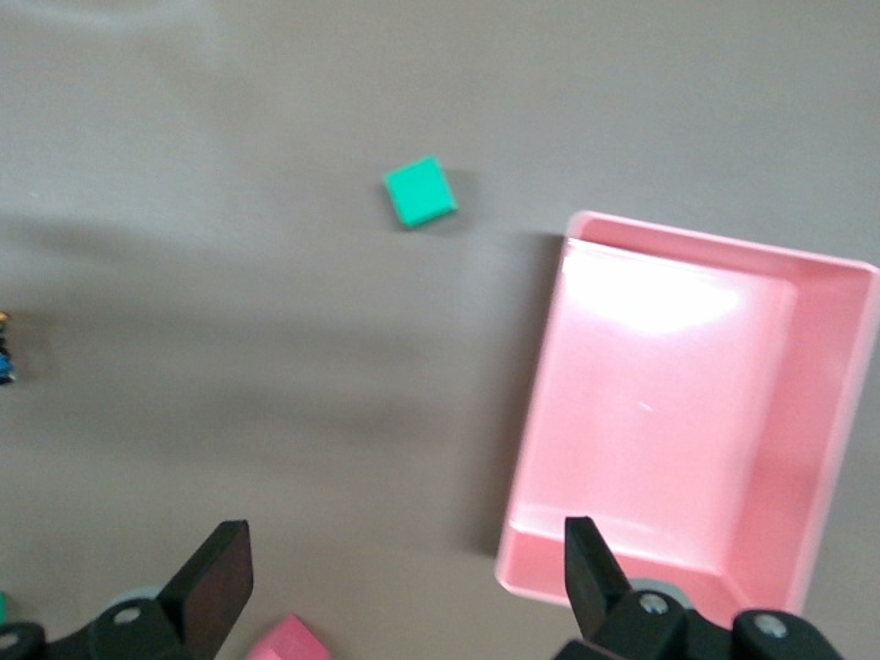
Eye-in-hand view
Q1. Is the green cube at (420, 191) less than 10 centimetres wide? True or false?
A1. True.

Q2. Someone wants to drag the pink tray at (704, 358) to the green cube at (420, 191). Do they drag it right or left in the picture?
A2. Left.

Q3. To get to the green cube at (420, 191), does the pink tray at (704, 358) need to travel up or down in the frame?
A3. Up.

